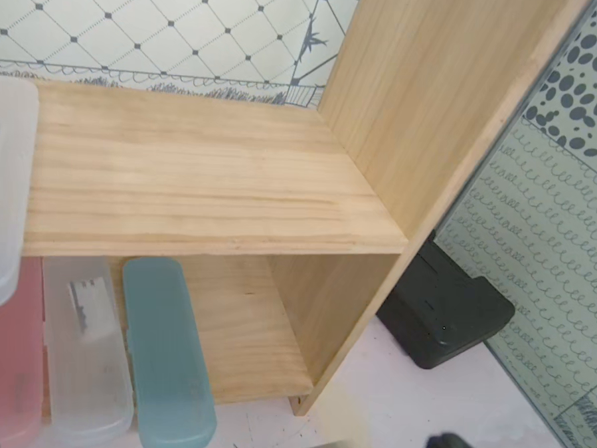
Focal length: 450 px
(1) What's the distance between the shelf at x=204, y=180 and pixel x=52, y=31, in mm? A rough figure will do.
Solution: 244 mm
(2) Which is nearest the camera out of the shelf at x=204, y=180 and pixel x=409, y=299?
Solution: the shelf at x=204, y=180
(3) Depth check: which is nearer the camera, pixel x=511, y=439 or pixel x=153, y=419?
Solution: pixel x=153, y=419
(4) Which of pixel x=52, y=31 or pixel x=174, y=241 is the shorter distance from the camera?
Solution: pixel x=174, y=241
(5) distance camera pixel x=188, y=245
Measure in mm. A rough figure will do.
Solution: 304 mm
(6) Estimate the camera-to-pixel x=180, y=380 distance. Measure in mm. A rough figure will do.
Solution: 442 mm
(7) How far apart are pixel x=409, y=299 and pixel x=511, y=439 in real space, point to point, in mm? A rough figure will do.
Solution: 202 mm
